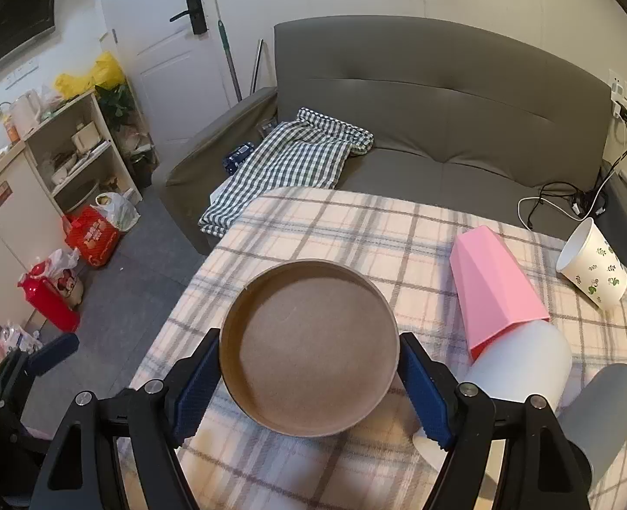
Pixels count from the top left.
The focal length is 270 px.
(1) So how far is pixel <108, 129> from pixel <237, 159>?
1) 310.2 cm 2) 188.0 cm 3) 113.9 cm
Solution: 3)
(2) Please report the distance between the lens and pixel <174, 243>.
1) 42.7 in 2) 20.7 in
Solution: 1)
